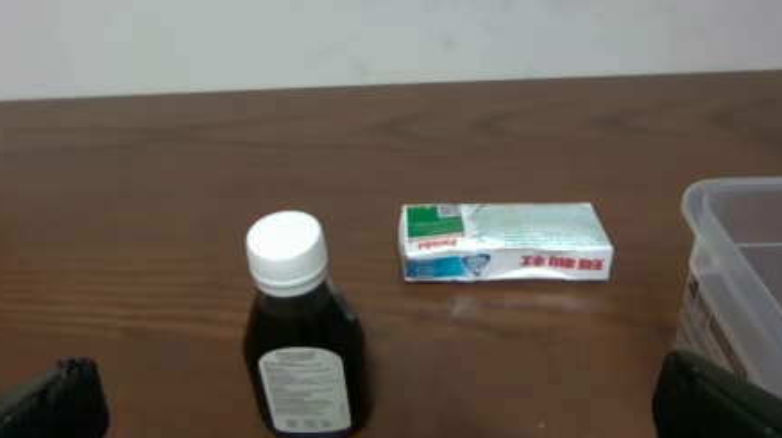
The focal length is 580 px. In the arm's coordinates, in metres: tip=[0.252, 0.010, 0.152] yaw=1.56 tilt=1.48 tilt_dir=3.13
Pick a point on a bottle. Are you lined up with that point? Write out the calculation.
Bottle: pixel (303, 344)
Going straight down, the gripper lands: below the picture
Error right in the picture ≈ -0.029 m
Error up in the picture ≈ 0.101 m
Picture right, in the arm's axes = (cos(yaw), sin(yaw)) = (cos(1.56), sin(1.56)) = (0.011, 1.000)
Picture up, in the arm's axes = (-sin(yaw), cos(yaw)) = (-1.000, 0.011)
Move = error right * picture right + error up * picture up = -0.029 * (0.011, 1.000) + 0.101 * (-1.000, 0.011) = (-0.101, -0.028) m
Goal = tip + move = (0.252, 0.010) + (-0.101, -0.028) = (0.151, -0.018) m
Length of the move = sqrt((-0.101)^2 + (-0.028)^2) = 0.105 m
Lined up (within 0.02 m)? 0.105 >= 0.02, so no
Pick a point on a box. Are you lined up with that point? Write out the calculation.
Box: pixel (471, 242)
Going straight down, the gripper lands: below the picture
Error right in the picture ≈ 0.055 m
Error up in the picture ≈ 0.203 m
Picture right, in the arm's axes = (cos(yaw), sin(yaw)) = (cos(1.56), sin(1.56)) = (0.011, 1.000)
Picture up, in the arm's axes = (-sin(yaw), cos(yaw)) = (-1.000, 0.011)
Move = error right * picture right + error up * picture up = 0.055 * (0.011, 1.000) + 0.203 * (-1.000, 0.011) = (-0.202, 0.057) m
Goal = tip + move = (0.252, 0.010) + (-0.202, 0.057) = (0.050, 0.067) m
Length of the move = sqrt((-0.202)^2 + 0.057^2) = 0.210 m
Lined up (within 0.02 m)? 0.210 >= 0.02, so no
